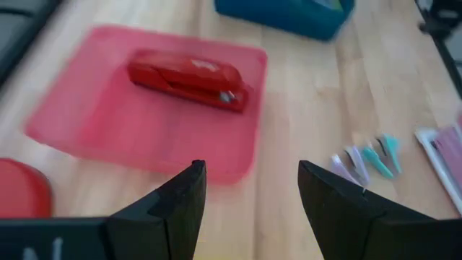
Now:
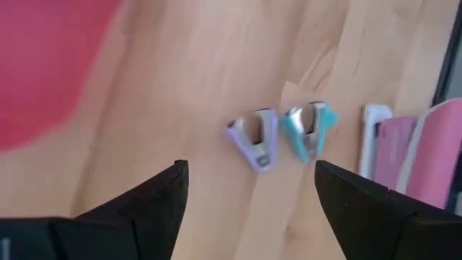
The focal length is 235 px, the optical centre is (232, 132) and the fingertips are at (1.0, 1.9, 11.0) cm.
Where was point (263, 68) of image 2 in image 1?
[335, 127]
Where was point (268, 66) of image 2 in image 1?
[338, 125]
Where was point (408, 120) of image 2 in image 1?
[452, 130]
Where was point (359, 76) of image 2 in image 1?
[399, 116]
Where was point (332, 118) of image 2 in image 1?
[395, 143]
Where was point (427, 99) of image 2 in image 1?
out of view
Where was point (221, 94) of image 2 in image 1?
[318, 145]
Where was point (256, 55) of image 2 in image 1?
[328, 121]
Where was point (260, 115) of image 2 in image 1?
[346, 151]
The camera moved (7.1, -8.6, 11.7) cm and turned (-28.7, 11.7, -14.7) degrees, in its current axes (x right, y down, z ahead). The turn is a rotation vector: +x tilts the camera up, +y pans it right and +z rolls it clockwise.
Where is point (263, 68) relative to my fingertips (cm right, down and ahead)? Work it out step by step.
Match in image 1: (335, 127)
Lens distortion: small
With the camera's turn undone = (335, 127) rotated by (28.7, -11.7, 14.7) degrees = (303, 27)
Disparity in y = 27 − 68 = -41 px
Pixels from centre = 27 − 132 = -105 px
Depth = (focal length × move down − pixels from centre × move ahead) ÷ disparity = (235 × (-8.6) − (-105) × 11.7) ÷ (-41) = (-2021 − (-1228.5)) ÷ (-41) = -792.5 ÷ (-41) = 19.3 cm
Right of the camera = (x − centre x) × depth ÷ focal length = (263 − 232) × 19.3 ÷ 235 = 2.5 cm
Down from the camera = (y − centre y) × depth ÷ focal length = (68 − 132) × 19.3 ÷ 235 = -5.3 cm
From the fingertips = (right, down, depth) − fingertips = (2.5, -5.3, 19.3) − (1.0, 1.9, 11.0) = (1.5, -7.2, 8.3) cm
If I closed now, would that point be between the fingertips? no
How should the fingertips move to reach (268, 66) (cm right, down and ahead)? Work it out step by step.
Match in image 1: (338, 125)
Lens distortion: small
With the camera's turn undone = (338, 125) rotated by (28.7, -11.7, 14.7) degrees = (307, 25)
Disparity in y = 25 − 66 = -41 px
Pixels from centre = 25 − 132 = -107 px
Depth = (focal length × move down − pixels from centre × move ahead) ÷ disparity = (235 × (-8.6) − (-107) × 11.7) ÷ (-41) = (-2021 − (-1251.9)) ÷ (-41) = -769.1 ÷ (-41) = 18.8 cm
Right of the camera = (x − centre x) × depth ÷ focal length = (268 − 232) × 18.8 ÷ 235 = 2.9 cm
Down from the camera = (y − centre y) × depth ÷ focal length = (66 − 132) × 18.8 ÷ 235 = -5.3 cm
From the fingertips = (right, down, depth) − fingertips = (2.9, -5.3, 18.8) − (1.0, 1.9, 11.0) = (1.9, -7.2, 7.8) cm
If I closed now, would that point be between the fingertips? no
